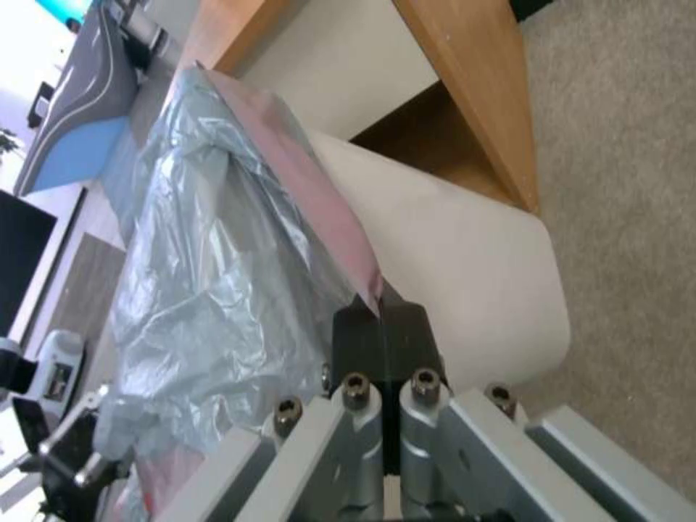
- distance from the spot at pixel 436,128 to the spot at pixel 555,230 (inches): 9.8
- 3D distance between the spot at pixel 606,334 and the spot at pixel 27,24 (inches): 241.9
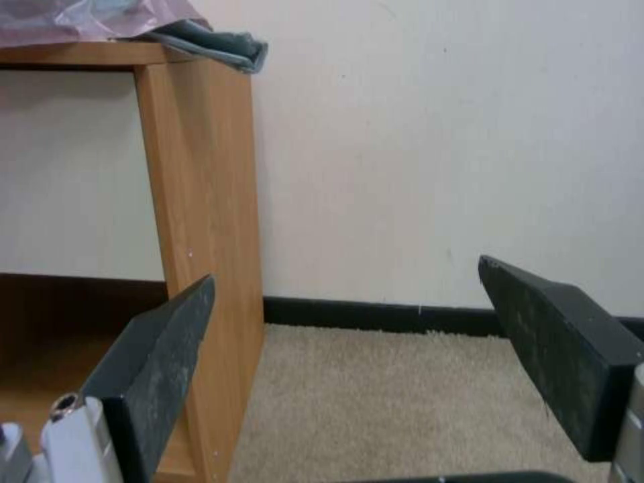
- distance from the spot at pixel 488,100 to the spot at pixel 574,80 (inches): 5.9
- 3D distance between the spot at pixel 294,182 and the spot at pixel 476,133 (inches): 14.0
